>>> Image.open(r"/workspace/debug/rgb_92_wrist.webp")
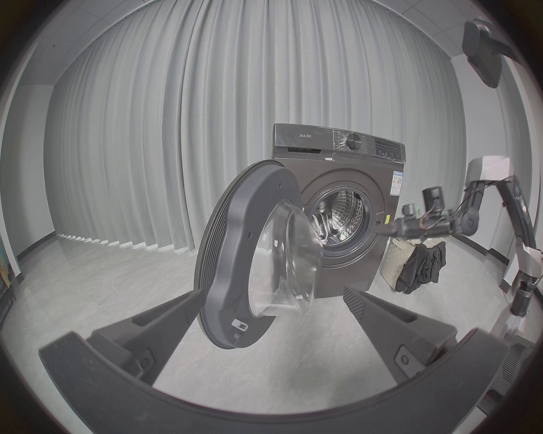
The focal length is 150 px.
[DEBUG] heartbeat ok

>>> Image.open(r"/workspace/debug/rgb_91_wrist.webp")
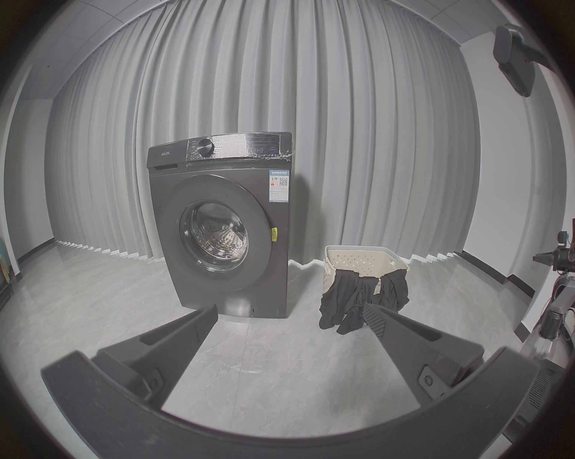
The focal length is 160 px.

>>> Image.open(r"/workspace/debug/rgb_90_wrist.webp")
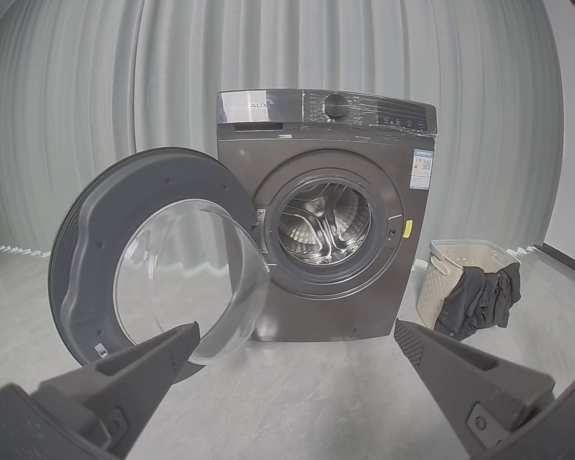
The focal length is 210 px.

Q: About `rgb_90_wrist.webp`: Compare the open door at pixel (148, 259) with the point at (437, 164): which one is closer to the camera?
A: the open door at pixel (148, 259)
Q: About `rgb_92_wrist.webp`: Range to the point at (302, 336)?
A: ~54.2 centimetres
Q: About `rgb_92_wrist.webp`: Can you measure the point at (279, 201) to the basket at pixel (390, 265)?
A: ~98.1 centimetres
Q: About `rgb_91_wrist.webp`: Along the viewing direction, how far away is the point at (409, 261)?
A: ~128.6 centimetres
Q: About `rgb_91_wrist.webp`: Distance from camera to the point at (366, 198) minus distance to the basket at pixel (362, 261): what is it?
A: ~26.0 centimetres
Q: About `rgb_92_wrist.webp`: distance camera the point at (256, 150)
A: ~96.9 centimetres
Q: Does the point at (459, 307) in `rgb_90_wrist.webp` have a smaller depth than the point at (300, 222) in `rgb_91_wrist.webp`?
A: yes
